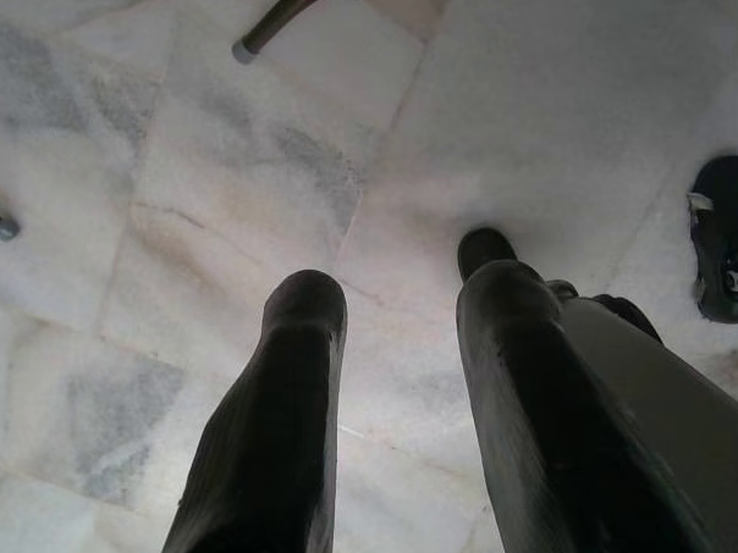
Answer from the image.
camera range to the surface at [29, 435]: 70.7 cm
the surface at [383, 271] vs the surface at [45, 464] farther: the surface at [45, 464]
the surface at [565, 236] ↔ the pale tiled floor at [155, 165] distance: 50.3 cm
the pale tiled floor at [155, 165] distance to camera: 61.7 cm
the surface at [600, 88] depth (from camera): 55.4 cm
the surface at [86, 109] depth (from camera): 61.3 cm
